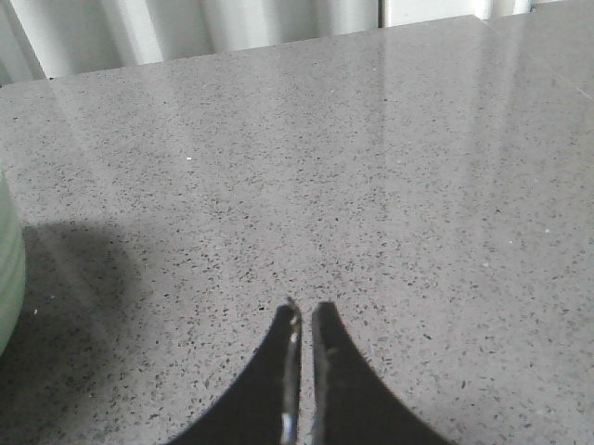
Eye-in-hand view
Looking through the camera, the spot at <423, 399> is about 8.1 inches away.
Looking through the camera, the spot at <133, 403> is about 8.6 inches away.
Looking through the camera, the spot at <20, 193> is about 14.9 inches away.
